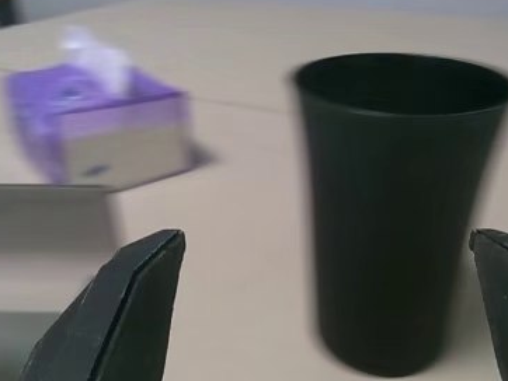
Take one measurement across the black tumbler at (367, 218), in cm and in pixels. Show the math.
Physical span: about 12.7 cm
Edge pixels: (330, 349), (414, 54)
Span in pixels = sqrt((414 - 330)^2 + (349 - 54)^2) = 307 px
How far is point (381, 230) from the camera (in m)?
0.187
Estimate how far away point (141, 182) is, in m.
0.388
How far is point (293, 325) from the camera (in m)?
0.256
